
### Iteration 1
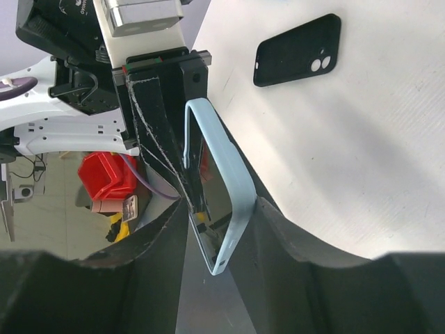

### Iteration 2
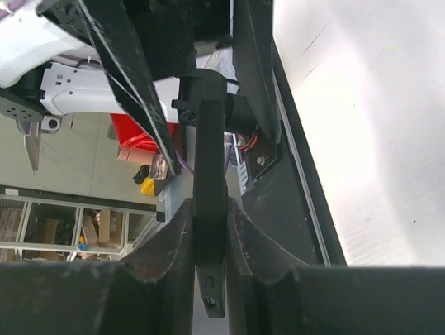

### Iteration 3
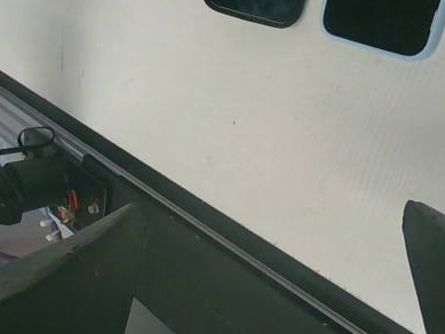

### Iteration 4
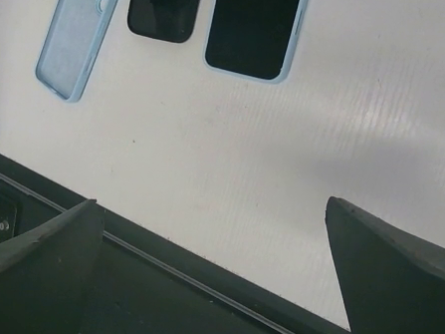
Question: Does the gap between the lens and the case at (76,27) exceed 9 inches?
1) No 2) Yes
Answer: 2)

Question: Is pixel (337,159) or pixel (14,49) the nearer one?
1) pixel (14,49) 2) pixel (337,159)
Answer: 2)

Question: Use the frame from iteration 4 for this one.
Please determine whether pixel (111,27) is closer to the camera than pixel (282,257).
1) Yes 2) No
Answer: 2)

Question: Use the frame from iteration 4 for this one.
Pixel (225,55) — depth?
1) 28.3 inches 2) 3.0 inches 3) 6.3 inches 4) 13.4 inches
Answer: 4)

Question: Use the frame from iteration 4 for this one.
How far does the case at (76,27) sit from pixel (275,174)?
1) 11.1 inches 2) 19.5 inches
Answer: 1)

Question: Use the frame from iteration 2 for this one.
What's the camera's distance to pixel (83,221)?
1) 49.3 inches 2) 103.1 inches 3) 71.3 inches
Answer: 2)

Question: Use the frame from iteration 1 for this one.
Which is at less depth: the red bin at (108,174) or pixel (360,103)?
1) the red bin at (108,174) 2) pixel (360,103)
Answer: 2)

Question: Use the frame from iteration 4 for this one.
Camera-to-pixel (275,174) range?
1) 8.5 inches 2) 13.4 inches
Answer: 2)

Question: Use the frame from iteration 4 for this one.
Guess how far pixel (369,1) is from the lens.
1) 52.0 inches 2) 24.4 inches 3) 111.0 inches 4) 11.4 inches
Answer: 4)

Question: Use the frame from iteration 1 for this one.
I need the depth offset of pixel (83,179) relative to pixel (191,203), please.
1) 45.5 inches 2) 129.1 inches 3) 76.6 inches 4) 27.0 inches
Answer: 4)

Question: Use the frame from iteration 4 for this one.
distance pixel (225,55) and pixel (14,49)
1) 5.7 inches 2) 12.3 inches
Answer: 2)

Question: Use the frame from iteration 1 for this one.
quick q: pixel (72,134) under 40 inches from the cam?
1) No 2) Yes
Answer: 2)

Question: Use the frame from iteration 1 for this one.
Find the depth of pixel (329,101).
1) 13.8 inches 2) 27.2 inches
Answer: 1)

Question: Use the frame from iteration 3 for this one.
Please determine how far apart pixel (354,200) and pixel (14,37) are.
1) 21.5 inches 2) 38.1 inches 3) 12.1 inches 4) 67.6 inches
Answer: 1)

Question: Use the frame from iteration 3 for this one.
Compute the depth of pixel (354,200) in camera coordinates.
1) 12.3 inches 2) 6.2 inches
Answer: 1)

